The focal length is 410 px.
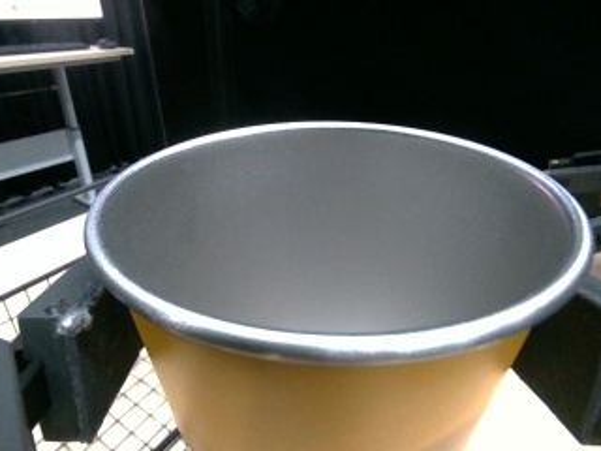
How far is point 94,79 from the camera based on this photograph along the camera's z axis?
7.135 feet

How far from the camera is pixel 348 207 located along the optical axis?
0.097m

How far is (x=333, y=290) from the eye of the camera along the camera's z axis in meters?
0.105

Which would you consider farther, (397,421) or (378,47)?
(378,47)

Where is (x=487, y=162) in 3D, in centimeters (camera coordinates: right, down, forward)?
(3.4, -1.2, 7.6)

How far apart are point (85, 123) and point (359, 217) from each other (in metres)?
2.502

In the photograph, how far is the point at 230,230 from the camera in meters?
0.093

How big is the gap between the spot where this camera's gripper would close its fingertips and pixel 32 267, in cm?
37.0

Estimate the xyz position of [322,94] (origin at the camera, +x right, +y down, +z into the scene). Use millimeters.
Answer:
(72, -444, 1394)

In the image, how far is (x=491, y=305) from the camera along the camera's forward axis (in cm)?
7.5

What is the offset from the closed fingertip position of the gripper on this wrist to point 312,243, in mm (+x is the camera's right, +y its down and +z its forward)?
(0, -3, -13)

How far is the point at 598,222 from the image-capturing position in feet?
0.929

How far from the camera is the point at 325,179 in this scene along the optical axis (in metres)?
0.095

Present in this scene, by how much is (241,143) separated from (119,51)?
172.9 centimetres

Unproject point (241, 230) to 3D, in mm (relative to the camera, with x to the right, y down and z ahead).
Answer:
(-14, 1, 94)

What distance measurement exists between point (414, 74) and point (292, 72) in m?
0.441

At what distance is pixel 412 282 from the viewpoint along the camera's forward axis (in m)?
0.093

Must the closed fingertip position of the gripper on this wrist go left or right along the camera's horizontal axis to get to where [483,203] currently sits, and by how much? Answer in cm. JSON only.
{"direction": "right", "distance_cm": 3.1}

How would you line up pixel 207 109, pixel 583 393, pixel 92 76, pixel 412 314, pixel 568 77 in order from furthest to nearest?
pixel 92 76
pixel 207 109
pixel 568 77
pixel 412 314
pixel 583 393

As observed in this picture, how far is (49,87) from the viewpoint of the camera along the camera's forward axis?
1.828 meters

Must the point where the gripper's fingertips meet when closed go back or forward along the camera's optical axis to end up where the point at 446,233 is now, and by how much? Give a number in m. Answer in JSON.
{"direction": "back", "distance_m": 0.029}

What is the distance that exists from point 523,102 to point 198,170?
1.195 m

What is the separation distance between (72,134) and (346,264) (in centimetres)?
207.1

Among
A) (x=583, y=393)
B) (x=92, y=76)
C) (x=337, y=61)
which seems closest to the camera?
(x=583, y=393)

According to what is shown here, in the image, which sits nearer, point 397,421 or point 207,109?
point 397,421

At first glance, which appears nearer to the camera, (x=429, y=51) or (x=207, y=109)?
(x=429, y=51)

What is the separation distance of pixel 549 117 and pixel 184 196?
3.924 ft
